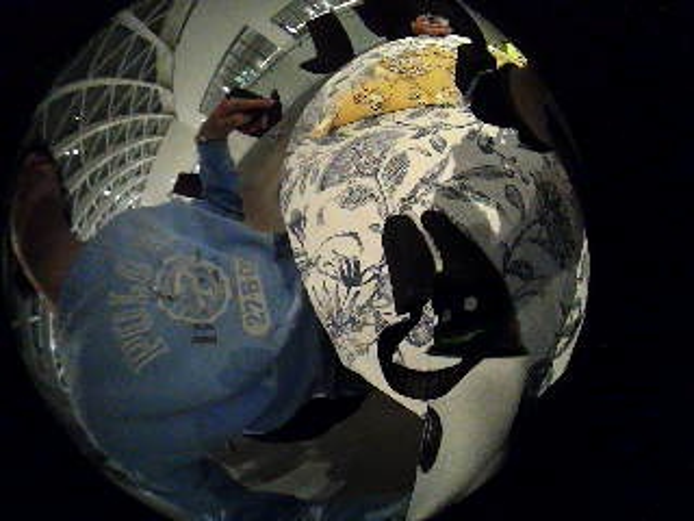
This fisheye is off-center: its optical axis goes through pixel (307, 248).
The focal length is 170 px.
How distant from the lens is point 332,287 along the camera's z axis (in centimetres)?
16.5

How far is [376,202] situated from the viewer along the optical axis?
0.511ft

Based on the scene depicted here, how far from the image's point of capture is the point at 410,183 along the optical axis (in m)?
0.134

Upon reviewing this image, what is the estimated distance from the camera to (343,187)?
191mm

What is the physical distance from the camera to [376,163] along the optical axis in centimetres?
16.8

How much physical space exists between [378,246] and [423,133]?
137 mm

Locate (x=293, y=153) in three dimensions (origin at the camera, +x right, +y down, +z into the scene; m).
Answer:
(-0.028, -0.194, 0.310)

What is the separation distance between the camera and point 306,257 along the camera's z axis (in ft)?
0.663

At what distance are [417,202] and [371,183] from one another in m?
0.056

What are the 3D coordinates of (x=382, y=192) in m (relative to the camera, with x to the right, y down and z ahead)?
(0.074, -0.057, 0.154)

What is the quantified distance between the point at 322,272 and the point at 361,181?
11.1 centimetres

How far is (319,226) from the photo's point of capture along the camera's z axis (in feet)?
0.661

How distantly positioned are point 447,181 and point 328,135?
215 mm

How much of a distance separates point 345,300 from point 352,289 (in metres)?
0.012

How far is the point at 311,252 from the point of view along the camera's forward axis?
19.9 cm

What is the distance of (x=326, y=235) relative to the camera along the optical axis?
0.626 feet

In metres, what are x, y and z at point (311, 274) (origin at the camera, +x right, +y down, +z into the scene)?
(0.004, 0.029, 0.190)
